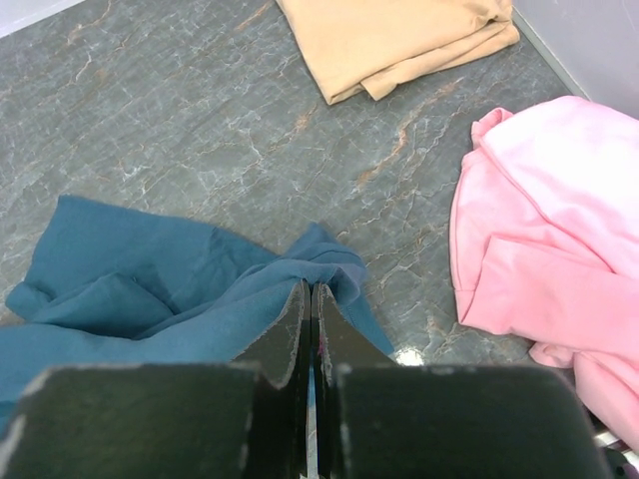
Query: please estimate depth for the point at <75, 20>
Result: 537 millimeters
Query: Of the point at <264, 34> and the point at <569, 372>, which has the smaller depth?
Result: the point at <569, 372>
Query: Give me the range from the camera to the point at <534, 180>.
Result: 355 millimeters
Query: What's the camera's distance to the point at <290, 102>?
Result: 452 millimeters
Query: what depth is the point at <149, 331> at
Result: 371 millimeters
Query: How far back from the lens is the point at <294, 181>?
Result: 422 millimeters
